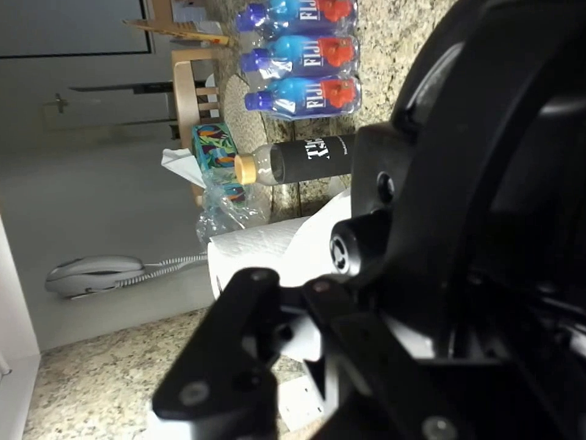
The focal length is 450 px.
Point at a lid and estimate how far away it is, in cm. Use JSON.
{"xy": [244, 159], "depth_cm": 71.3}
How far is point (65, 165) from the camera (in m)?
3.37
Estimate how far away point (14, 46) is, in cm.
316.6
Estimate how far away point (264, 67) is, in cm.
69.9
